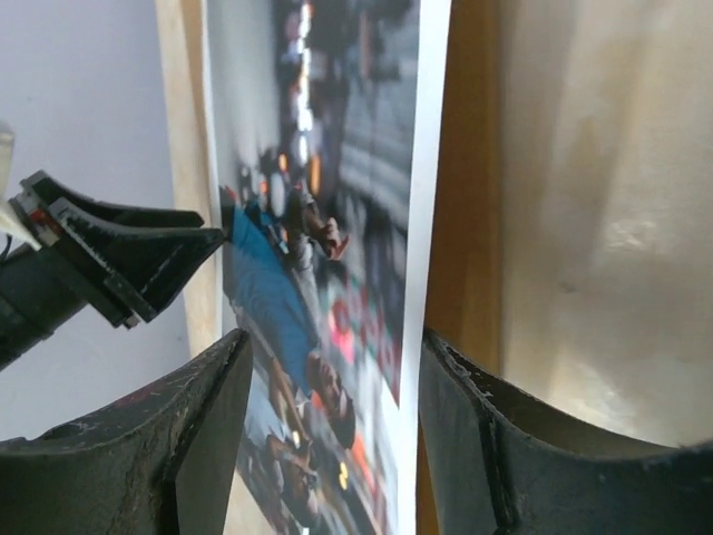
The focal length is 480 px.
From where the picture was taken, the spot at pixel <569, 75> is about 0.127 metres away.
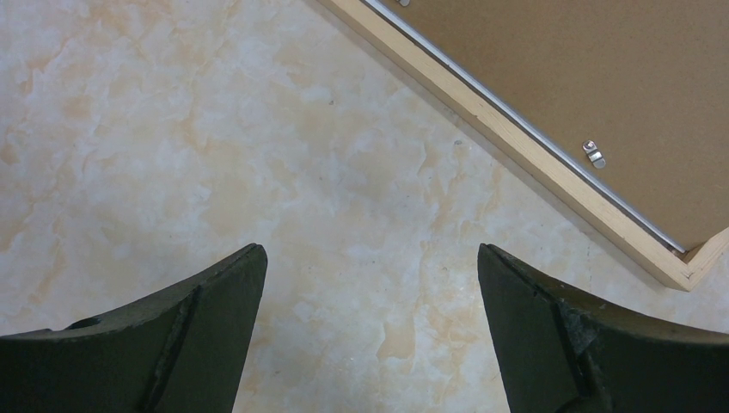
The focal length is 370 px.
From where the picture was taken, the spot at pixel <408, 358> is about 0.295 metres away.
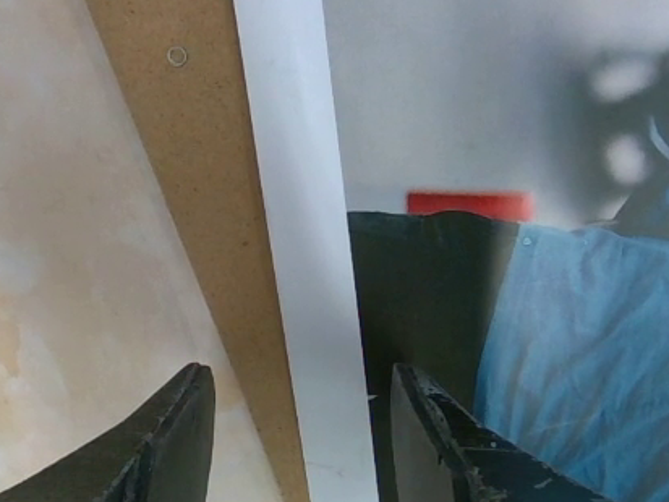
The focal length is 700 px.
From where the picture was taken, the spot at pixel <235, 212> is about 0.147 metres away.
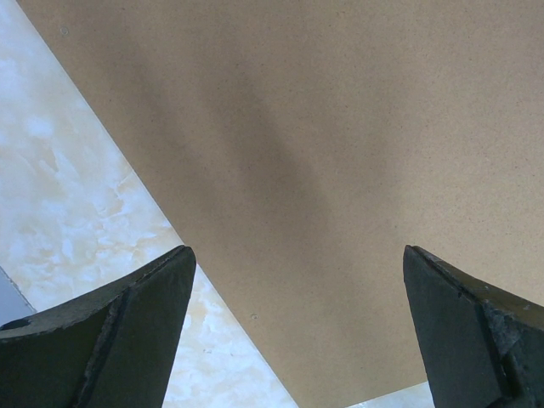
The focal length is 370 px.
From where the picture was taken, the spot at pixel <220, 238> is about 0.234 metres away.
